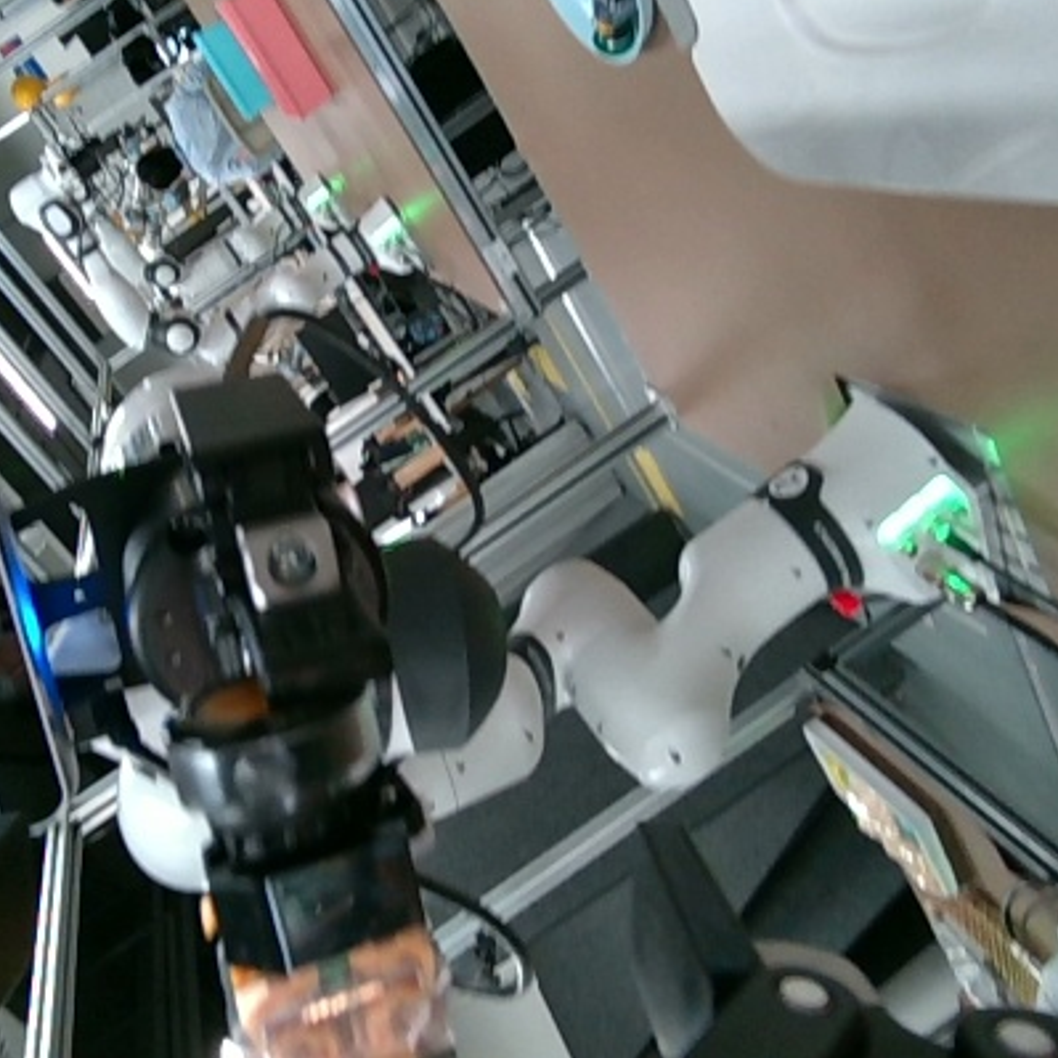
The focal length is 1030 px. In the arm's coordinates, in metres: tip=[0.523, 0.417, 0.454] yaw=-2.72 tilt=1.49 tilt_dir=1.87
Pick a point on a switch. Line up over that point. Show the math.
Switch: pixel (330, 979)
Where the gripper would land: (342, 844)
Offset right in the image ≈ 0.016 m
Offset up in the image ≈ 0.003 m
Image right, in the arm's axes = (cos(yaw), sin(yaw)) = (cos(-2.72), sin(-2.72)) = (-0.912, -0.409)
Image up, in the arm's axes = (-sin(yaw), cos(yaw)) = (0.409, -0.912)
Move = offset right × image right + offset up × image up = 0.016 × (-0.912, -0.409) + 0.003 × (0.409, -0.912) = (-0.013, -0.009) m
New position = tip + move = (0.523, 0.417) + (-0.013, -0.009) = (0.510, 0.408) m
Distance to move = √((-0.013)² + (-0.009)²) = 0.016 m
Lined up before moving (within 0.02 m)? 0.016 < 0.02, so yes
